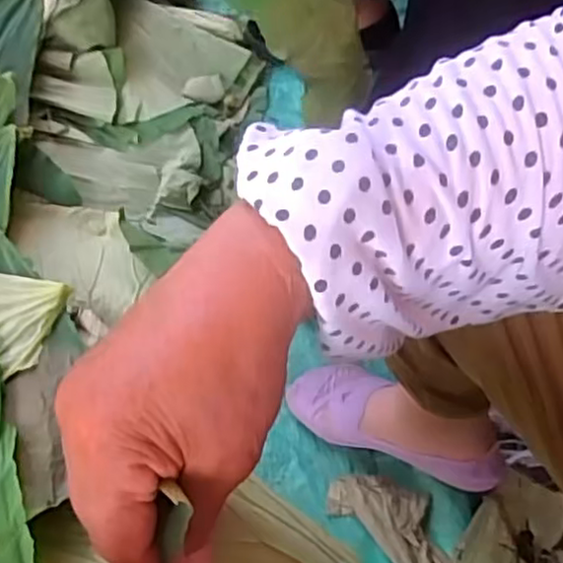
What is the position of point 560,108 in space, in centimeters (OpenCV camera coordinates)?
(10.3, -6.1, 27.1)

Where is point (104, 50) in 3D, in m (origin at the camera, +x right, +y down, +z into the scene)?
(-0.253, -0.315, 1.013)

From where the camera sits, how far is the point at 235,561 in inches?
11.11

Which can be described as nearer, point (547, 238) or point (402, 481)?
point (547, 238)

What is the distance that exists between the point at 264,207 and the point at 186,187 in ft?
2.343

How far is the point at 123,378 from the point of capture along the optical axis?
225mm

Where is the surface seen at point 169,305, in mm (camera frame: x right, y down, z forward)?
(-41, 10, 241)

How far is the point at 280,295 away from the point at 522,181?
0.104 metres

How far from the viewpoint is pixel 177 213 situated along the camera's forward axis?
94.1 cm

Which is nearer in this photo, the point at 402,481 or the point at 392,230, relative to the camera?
the point at 392,230

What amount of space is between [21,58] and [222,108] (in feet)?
0.947

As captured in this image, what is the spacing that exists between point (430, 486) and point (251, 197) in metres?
0.583

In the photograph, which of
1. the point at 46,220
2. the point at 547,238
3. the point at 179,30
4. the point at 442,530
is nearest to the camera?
the point at 547,238

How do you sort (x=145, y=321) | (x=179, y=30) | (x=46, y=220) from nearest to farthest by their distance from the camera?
(x=145, y=321) → (x=46, y=220) → (x=179, y=30)

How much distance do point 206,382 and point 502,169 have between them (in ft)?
0.453

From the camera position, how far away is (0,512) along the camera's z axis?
1.985 ft

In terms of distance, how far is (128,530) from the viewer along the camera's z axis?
0.226 m

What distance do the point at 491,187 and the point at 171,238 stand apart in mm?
673

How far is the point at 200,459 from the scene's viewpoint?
0.232m

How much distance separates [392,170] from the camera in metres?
0.260

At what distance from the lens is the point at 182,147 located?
0.972 m

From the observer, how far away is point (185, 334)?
22.9 centimetres
